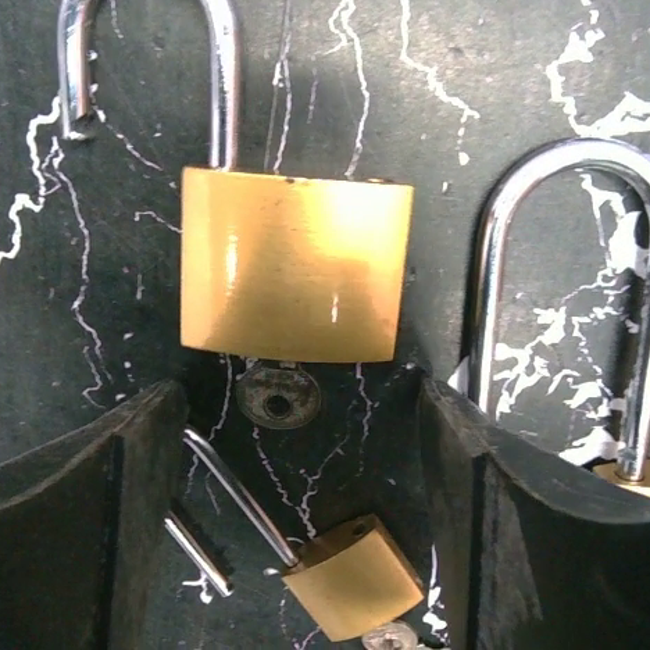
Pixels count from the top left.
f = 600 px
Is the brass padlock located at (347,574) less than 2 centimeters from where the fingers end? Return a boolean. False
What's the horizontal offset of the shackle located at (224,38) from the tool tip in this view? Answer in a sentence. Laterally, the shackle located at (224,38) lies away from the gripper tips by 1.4 centimeters to the left.
How far is the shackle located at (224,38) in front of your fingers, counting only the direction they point? Answer in a sentence. The forward distance from the fingertips along the gripper's pointing direction to the shackle located at (224,38) is 4.4 centimeters.
